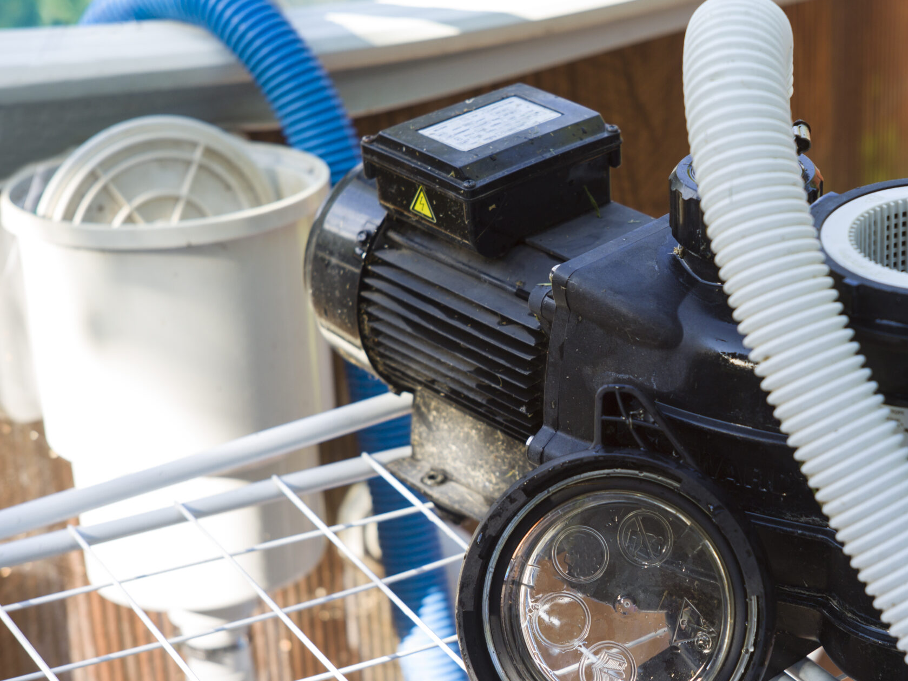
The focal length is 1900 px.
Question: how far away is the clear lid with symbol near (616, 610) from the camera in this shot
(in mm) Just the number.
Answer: 899

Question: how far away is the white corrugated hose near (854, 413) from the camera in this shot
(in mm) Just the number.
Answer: 796

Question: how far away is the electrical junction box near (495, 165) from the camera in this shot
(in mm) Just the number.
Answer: 995

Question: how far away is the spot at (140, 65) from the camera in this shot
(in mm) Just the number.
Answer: 1316

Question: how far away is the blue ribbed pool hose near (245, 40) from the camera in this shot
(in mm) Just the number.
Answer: 1320

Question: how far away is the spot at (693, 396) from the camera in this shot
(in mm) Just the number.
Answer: 885

